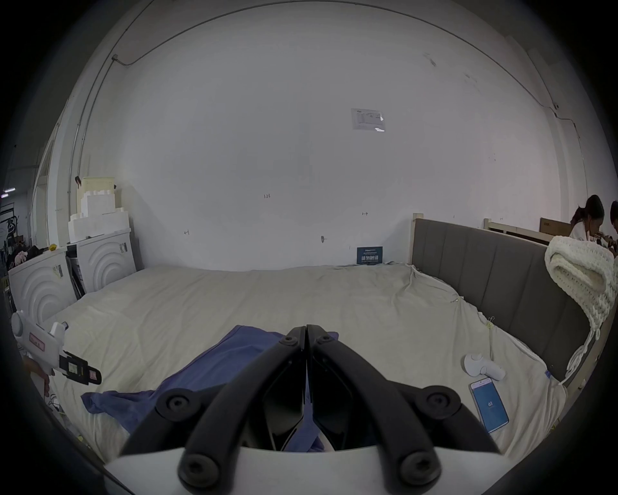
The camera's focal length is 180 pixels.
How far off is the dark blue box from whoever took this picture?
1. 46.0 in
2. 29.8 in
1.

